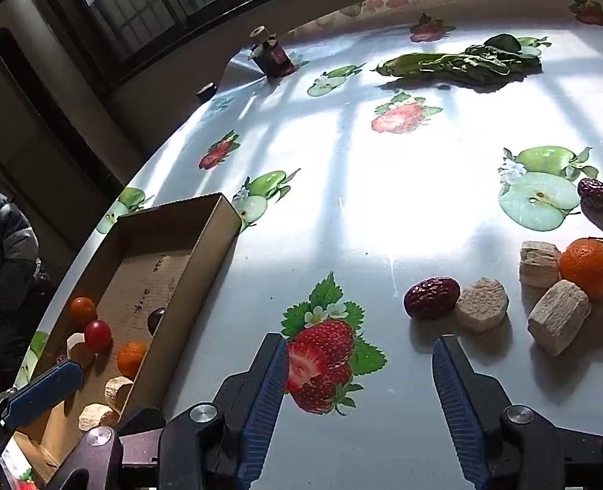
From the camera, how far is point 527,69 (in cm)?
30.9

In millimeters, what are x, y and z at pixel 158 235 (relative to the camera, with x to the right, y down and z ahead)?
(-168, -11, 410)

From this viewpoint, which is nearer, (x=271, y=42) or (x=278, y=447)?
(x=278, y=447)

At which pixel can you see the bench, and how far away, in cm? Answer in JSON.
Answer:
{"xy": [364, 205], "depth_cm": 28.4}

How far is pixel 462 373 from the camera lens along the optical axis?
8.8 centimetres

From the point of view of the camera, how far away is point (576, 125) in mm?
230

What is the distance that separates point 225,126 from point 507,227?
18.73 inches

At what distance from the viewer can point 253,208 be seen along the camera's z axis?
1.171ft

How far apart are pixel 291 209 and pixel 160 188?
0.285 meters

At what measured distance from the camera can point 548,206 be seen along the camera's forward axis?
0.659 ft

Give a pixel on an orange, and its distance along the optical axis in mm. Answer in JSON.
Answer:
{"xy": [590, 266], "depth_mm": 137}

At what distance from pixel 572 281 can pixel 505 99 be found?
22.5cm

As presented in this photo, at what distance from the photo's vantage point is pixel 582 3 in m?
0.337

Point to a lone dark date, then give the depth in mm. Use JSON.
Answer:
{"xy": [596, 193], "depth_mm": 170}

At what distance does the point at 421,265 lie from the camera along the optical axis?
223 mm

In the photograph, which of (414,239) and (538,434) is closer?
(538,434)

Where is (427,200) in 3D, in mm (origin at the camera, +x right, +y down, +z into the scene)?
(91, -33, 255)

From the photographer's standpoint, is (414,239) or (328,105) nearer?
(414,239)

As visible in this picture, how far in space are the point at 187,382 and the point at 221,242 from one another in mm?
125

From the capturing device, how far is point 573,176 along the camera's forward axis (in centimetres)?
20.4

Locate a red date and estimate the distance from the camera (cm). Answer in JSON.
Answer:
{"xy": [430, 297], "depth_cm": 18.6}

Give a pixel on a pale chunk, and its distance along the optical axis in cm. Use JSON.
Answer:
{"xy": [480, 304], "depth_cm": 17.0}
